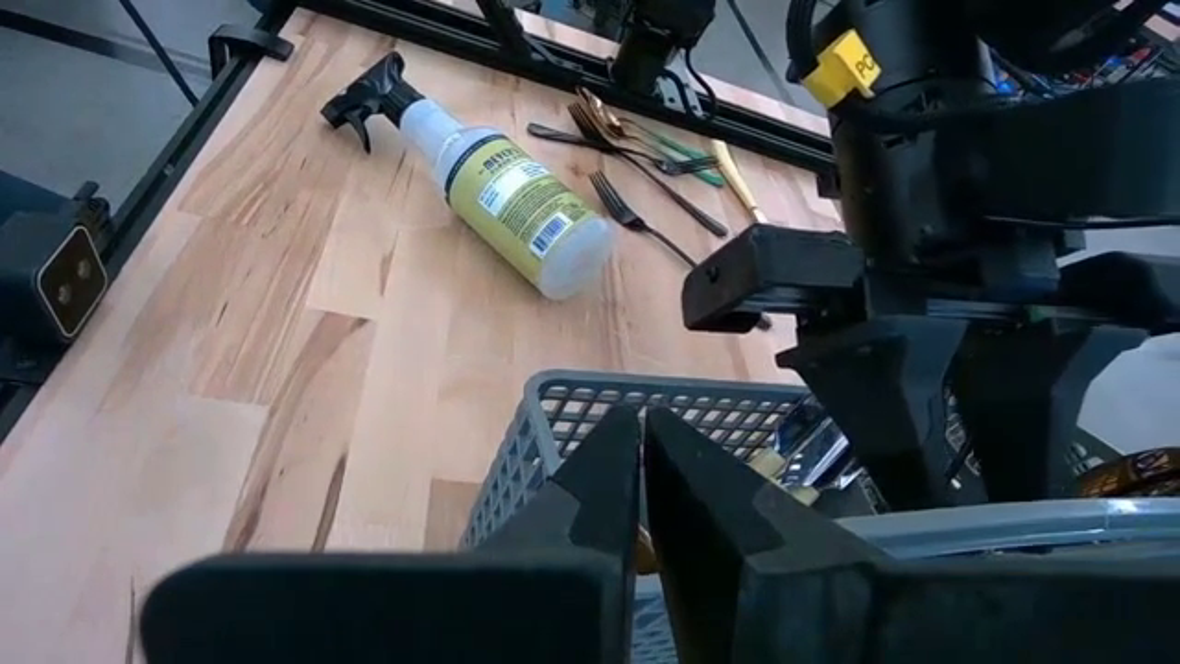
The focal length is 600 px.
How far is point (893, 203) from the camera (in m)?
0.214
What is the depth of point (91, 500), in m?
0.256
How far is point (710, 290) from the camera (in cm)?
20.1
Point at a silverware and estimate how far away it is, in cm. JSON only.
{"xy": [670, 166], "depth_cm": 62.6}
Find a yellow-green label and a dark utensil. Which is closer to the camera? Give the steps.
Yellow-green label: pixel (509, 200), depth ≈ 40.7 cm
Dark utensil: pixel (620, 211), depth ≈ 53.7 cm
Comparison: 40.7 < 53.7
Answer: yellow-green label
